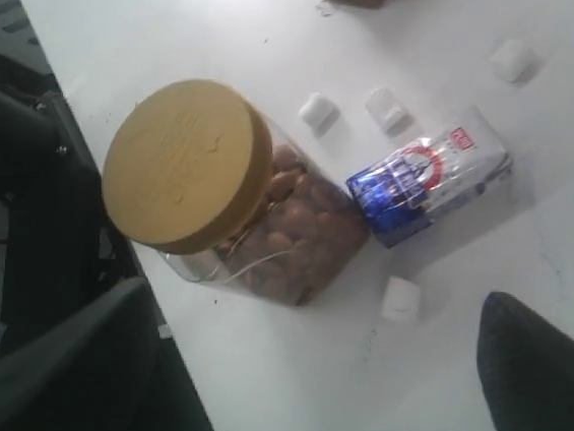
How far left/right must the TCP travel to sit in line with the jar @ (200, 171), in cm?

Left: 5.7 cm

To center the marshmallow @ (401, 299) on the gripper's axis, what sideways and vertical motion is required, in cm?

Right: 5.6 cm / down: 11.1 cm

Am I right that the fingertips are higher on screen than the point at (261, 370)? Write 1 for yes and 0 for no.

1

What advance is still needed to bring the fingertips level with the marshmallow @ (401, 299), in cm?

~18.2 cm

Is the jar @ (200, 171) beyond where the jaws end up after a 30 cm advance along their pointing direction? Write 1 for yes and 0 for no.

0

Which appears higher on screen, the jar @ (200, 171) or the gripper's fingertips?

The jar @ (200, 171)

